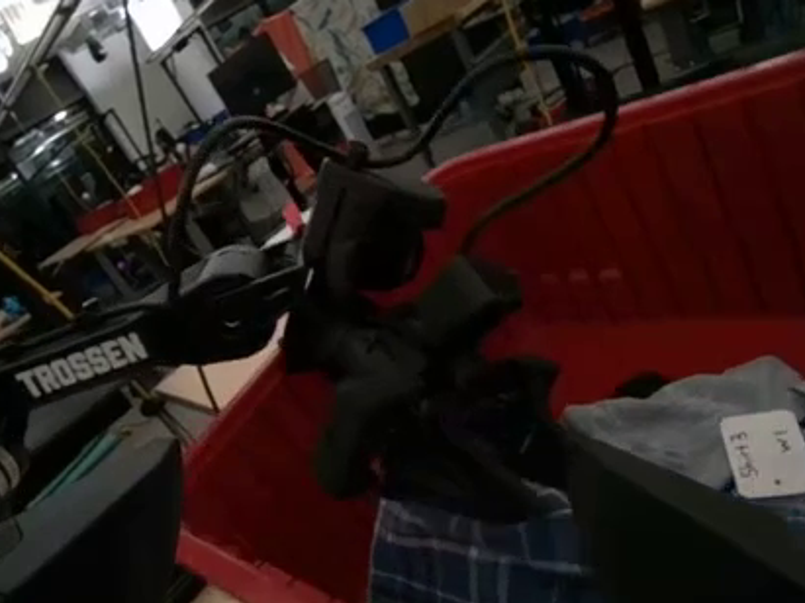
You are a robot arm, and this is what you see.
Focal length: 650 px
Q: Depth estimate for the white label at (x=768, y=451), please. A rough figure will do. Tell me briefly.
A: Maybe 0.34 metres.
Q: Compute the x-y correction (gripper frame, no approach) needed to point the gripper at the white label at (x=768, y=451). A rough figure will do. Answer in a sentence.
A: It's 0.23 metres to the right and 0.11 metres down in the gripper's frame.
